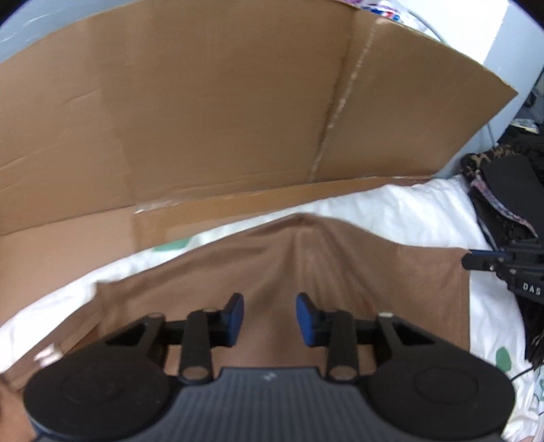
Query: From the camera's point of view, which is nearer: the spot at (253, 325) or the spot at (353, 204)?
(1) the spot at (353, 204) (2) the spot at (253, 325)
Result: 2
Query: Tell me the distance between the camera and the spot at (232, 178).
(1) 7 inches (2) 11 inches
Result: 2
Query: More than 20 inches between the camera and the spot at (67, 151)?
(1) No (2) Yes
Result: 1
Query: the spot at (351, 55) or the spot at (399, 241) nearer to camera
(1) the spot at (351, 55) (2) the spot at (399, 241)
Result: 1
